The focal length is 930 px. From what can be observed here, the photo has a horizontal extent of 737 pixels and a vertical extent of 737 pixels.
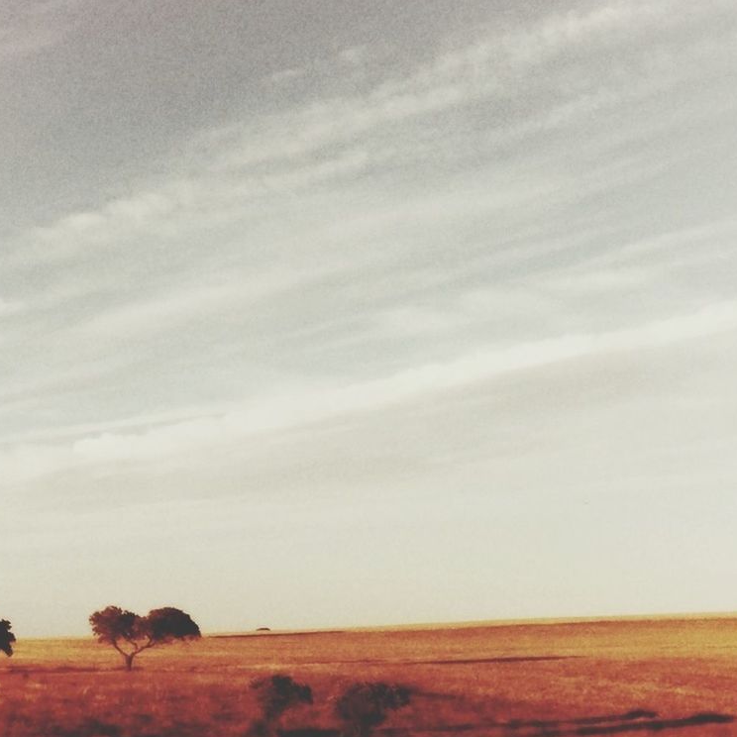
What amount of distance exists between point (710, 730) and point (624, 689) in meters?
15.7

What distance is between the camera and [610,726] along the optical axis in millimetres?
45237

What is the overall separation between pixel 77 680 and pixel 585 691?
33.3 metres

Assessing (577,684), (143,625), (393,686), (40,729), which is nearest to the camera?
(40,729)

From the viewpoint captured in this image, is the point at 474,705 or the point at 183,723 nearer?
the point at 183,723

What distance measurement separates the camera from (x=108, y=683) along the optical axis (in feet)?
189

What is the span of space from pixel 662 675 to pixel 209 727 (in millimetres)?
39372

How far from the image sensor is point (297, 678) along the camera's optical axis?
61302 millimetres

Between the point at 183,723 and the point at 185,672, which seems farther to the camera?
the point at 185,672

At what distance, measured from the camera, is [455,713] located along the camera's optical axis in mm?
47832

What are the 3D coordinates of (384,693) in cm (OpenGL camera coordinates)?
(72, -1465, -4247)

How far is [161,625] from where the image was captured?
7947cm

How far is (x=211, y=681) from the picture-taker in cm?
5853

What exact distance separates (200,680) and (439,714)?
18840 mm

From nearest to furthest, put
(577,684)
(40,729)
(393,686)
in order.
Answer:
(40,729) < (393,686) < (577,684)

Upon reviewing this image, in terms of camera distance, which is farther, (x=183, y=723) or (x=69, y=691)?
(x=69, y=691)

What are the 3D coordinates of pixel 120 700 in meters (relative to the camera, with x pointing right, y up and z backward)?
(-12.06, -16.15, -45.53)

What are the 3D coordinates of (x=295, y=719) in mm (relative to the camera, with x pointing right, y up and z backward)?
(-3376, -16225, -43517)

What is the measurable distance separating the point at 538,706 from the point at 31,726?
26479 millimetres

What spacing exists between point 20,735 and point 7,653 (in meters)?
41.0

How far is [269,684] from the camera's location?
142 feet

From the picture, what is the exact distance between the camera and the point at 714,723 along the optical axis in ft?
150

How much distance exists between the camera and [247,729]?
41.3 metres
